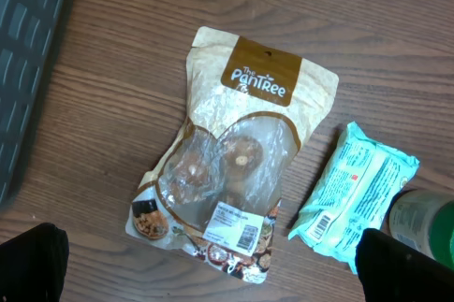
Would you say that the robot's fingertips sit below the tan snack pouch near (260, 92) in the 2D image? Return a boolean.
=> True
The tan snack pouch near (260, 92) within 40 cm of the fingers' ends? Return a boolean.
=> True
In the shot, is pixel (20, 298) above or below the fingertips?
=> Below
